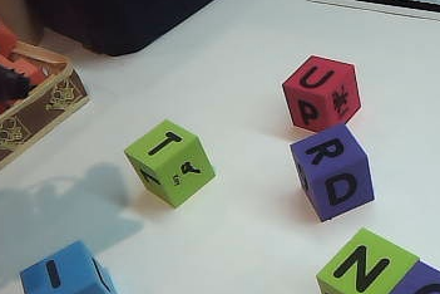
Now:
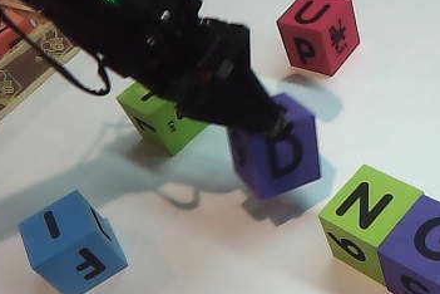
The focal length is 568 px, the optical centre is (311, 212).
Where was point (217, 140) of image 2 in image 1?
[219, 195]
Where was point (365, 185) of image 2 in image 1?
[363, 248]
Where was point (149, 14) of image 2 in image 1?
moved
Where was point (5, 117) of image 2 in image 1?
[12, 162]
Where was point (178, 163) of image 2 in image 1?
[180, 217]
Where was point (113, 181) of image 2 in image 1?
[115, 231]
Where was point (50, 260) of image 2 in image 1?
out of view
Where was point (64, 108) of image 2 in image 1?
[71, 156]
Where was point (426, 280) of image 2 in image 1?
out of view
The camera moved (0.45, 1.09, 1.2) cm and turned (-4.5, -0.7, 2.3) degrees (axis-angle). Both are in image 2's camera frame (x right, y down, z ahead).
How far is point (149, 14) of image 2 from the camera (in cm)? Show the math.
In image 1: it moved, so can't triangulate
Estimated depth ≈ 31.5 cm
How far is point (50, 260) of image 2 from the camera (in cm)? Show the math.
In image 1: out of view, so can't triangulate
Estimated depth ≈ 41.1 cm
